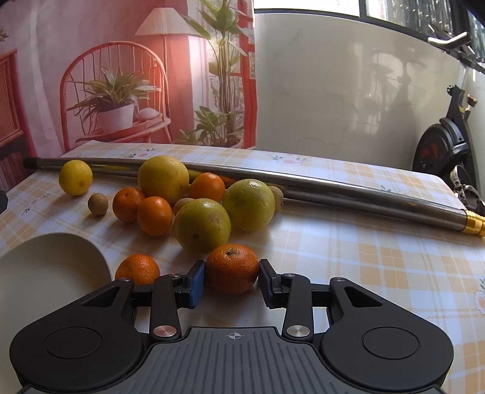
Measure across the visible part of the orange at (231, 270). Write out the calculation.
Physical span ≈ 3.0 cm
Edges: (230, 293), (233, 244)
Span in pixels = √((233 - 230)² + (293 - 244)²) = 49 px
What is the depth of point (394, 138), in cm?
102.3
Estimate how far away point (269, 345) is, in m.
0.052
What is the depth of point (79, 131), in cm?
59.8
